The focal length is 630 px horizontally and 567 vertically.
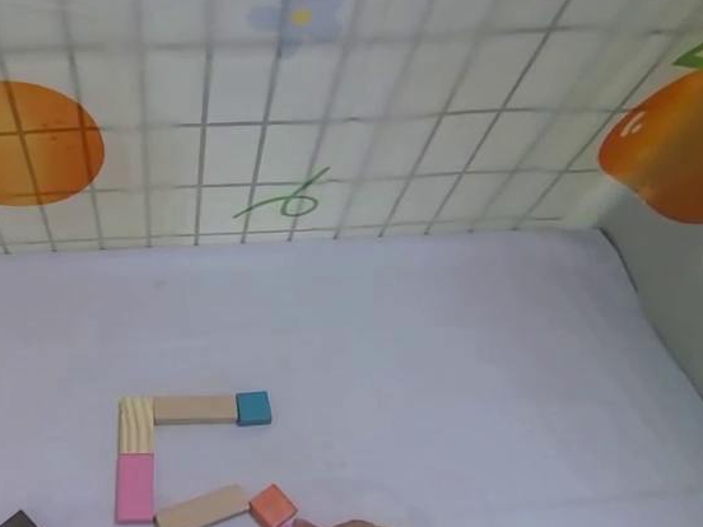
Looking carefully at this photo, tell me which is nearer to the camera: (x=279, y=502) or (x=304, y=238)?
(x=279, y=502)

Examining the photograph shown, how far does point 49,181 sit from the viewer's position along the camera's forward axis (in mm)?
549

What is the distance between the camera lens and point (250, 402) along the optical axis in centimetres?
56.0

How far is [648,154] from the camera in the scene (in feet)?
2.30

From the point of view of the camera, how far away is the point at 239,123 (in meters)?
0.54

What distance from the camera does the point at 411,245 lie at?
0.74 metres

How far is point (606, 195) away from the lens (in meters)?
0.75

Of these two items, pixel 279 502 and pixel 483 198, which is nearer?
pixel 279 502

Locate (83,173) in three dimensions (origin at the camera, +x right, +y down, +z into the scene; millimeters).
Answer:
(-245, -95, 552)

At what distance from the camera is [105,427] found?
0.51 m

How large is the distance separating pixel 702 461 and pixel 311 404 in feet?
1.11

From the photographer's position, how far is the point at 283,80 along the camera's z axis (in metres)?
0.51

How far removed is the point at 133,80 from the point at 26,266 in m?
0.28

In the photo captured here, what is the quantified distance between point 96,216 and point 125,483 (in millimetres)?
293

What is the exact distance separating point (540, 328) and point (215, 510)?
0.38 metres

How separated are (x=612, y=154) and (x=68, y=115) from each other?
528 mm

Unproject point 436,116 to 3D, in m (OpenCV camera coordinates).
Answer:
(0.068, -0.141, 0.595)

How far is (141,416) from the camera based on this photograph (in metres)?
0.53

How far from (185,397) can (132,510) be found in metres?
0.12

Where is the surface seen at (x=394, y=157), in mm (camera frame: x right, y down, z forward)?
(36, -110, 632)
